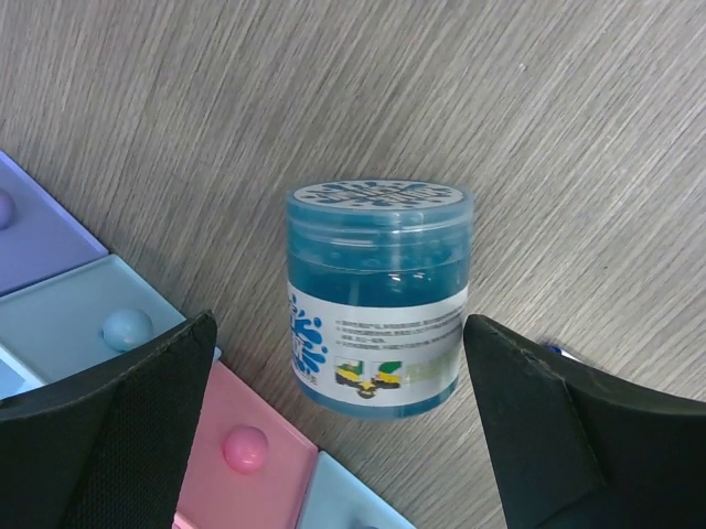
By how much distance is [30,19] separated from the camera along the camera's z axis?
184 millimetres

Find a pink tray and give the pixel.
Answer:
(255, 464)

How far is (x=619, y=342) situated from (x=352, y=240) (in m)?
0.134

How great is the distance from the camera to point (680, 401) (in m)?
0.073

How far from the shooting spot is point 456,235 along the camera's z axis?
134mm

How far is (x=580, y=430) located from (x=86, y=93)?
0.223 metres

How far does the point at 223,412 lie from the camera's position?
0.659 ft

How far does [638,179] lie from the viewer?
16.3cm

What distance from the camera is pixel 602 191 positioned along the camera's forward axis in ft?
0.546

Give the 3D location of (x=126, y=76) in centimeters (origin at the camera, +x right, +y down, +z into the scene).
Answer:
(-9.8, -8.2, 18.5)

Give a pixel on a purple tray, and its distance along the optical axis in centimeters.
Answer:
[33,231], 18.9 centimeters

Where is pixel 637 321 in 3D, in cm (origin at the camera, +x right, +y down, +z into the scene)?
(11.9, 2.3, 18.0)

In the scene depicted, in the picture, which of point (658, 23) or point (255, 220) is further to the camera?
point (255, 220)

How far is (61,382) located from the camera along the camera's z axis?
0.284ft

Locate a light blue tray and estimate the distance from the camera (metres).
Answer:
(77, 320), 0.173 metres

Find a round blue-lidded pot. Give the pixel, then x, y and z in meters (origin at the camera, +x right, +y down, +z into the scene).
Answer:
[377,299], at (0.007, 0.010, 0.129)

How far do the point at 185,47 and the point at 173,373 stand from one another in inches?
5.39

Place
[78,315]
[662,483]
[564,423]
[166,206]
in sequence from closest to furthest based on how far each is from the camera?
[662,483] < [564,423] < [78,315] < [166,206]

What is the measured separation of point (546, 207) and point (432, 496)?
15.9 cm

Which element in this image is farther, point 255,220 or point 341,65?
point 255,220

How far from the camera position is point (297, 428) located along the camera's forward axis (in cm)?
22.8
